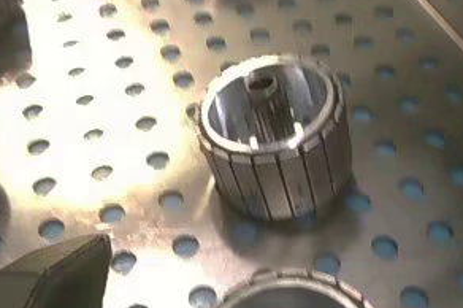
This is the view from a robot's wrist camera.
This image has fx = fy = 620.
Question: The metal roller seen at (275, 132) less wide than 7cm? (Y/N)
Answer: Y

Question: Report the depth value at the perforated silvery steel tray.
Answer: 20.3cm

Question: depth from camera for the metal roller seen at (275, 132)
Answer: 15.8cm

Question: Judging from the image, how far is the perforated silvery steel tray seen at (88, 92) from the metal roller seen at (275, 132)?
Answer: 7.6cm

